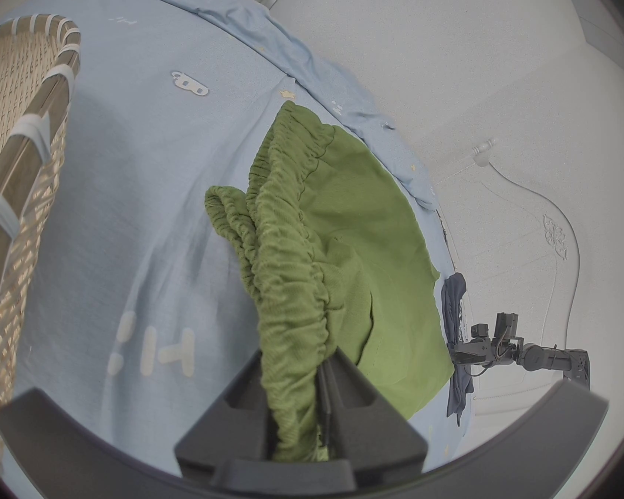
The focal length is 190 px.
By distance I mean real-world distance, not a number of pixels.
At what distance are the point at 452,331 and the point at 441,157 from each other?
1.275m

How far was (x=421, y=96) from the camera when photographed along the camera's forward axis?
1.097 m

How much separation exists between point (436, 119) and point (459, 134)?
0.271 metres

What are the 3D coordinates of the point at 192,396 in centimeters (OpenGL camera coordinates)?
(-6.5, -8.4, -8.0)

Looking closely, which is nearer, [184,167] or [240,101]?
[184,167]

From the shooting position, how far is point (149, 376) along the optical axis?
6.8 cm

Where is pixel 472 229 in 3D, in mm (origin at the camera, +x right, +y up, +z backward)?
(864, 95, -853)

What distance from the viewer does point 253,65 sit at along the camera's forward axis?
24.8cm

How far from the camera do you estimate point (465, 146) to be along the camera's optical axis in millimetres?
1029

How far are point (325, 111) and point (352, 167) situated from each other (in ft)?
1.265

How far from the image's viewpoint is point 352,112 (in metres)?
0.428

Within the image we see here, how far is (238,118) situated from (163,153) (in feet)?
0.344

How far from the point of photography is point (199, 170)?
0.127m

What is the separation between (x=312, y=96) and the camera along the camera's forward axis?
0.374m

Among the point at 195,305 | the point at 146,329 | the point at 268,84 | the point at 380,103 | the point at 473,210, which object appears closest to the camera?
the point at 146,329

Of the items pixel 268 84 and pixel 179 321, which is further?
pixel 268 84

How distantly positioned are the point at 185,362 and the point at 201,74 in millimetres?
296

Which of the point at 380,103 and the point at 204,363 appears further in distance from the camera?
the point at 380,103

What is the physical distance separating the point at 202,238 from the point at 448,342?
2.083 feet

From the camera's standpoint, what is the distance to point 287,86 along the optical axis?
0.989 ft

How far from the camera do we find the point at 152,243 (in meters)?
0.091

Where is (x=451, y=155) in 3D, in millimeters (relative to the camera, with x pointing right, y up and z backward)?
(1013, 649, -1106)

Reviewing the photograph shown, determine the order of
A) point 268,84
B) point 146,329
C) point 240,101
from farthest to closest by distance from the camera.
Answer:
point 268,84
point 240,101
point 146,329
